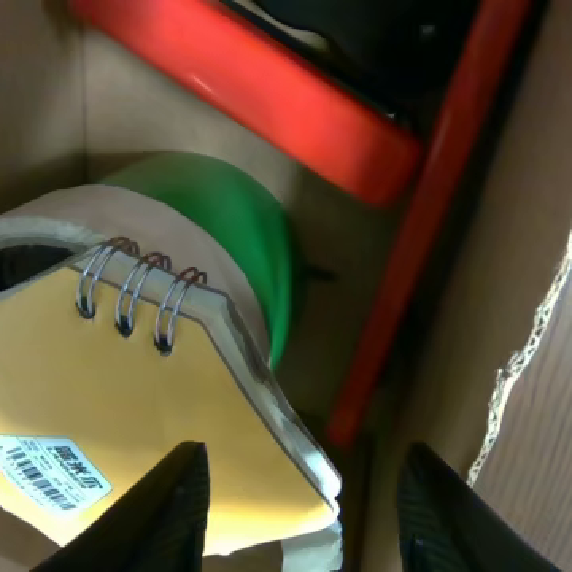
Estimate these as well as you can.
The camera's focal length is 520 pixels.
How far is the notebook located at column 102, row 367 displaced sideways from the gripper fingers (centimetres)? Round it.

left: 4 cm

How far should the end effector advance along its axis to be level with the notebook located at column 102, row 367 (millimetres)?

approximately 16 mm

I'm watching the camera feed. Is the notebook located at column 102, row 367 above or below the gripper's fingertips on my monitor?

above

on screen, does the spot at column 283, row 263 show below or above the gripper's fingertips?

above

